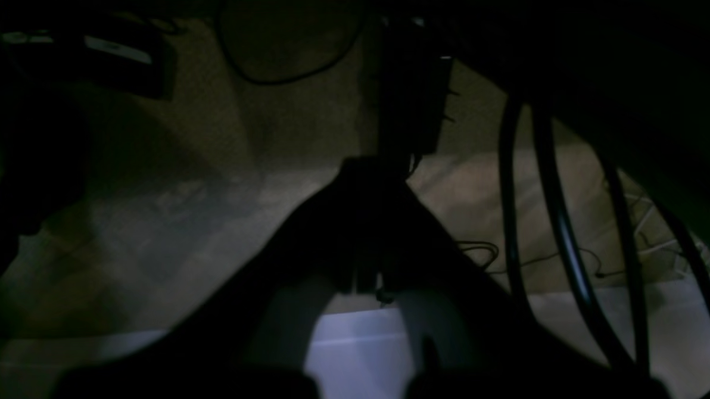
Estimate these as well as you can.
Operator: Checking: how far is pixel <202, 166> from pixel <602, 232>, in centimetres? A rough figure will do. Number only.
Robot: 127
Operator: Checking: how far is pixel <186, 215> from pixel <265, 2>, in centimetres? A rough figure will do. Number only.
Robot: 54
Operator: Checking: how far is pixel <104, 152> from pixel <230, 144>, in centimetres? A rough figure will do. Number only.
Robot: 27
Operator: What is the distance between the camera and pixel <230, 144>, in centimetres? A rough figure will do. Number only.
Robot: 70
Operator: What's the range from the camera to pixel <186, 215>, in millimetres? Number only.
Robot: 825
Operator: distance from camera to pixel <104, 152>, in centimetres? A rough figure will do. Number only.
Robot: 70
